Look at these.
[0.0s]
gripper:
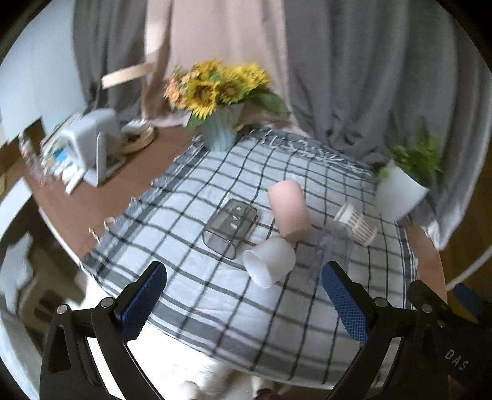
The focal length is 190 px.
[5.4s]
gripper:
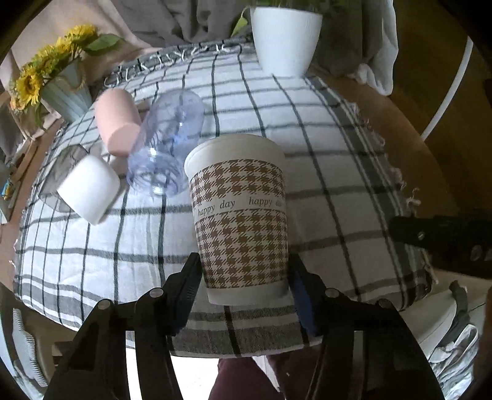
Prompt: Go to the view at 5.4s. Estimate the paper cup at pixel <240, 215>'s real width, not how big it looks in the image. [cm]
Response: 5.6

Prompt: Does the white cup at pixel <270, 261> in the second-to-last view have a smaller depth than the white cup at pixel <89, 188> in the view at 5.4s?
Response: no

